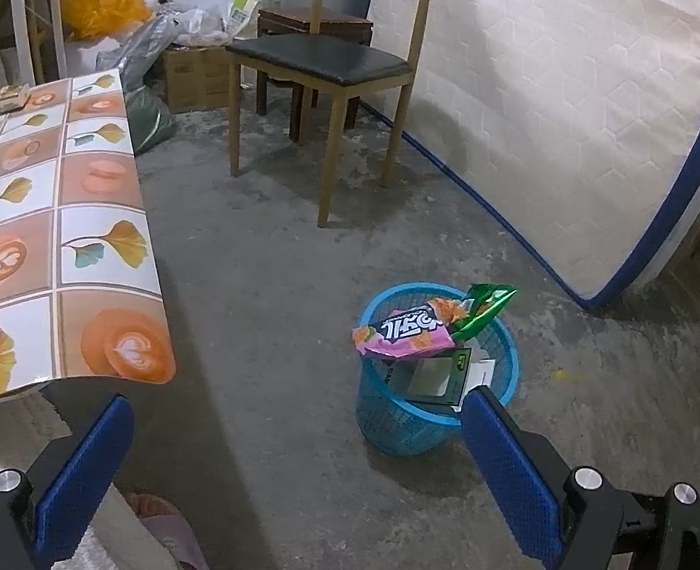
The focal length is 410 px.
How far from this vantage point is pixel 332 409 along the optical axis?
70.3 cm

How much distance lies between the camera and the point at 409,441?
58.6cm

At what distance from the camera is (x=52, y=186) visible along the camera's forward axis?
0.274 m

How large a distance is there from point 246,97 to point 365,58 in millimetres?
887

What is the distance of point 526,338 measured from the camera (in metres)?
0.914

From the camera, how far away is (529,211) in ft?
3.700

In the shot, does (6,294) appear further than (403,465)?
No

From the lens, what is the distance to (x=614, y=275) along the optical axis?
0.920m

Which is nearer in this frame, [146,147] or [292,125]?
[146,147]

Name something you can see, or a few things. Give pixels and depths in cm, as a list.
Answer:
- mattress [563, 45]: 85.9 cm
- basket [438, 375]: 53.3 cm
- wooden chair [332, 58]: 86.5 cm

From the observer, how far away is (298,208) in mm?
1099

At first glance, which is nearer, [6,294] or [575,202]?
[6,294]

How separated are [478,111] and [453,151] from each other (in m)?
0.185

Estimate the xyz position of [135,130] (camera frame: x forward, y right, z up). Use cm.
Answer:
(113.3, -69.4, 51.5)

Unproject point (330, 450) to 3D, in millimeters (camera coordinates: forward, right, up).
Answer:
(648, -27, -279)

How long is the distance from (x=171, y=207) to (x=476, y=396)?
107.5cm

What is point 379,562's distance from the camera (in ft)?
1.719

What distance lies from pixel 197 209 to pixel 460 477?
0.900 meters
